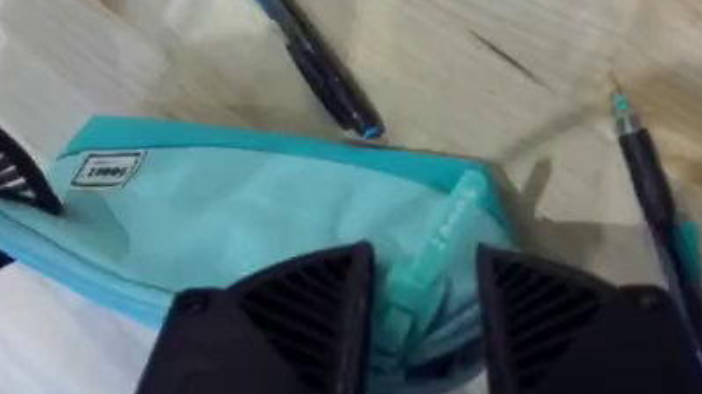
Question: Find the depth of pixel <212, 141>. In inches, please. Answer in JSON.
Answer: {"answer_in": 10.9}

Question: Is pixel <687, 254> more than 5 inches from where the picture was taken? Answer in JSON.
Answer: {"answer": true}

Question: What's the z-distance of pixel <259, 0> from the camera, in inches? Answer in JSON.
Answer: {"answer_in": 11.6}

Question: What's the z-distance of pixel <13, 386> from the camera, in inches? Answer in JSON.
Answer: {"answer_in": 15.8}

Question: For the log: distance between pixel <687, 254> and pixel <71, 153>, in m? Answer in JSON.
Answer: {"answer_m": 0.267}

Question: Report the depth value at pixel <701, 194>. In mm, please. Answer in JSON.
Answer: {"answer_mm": 227}

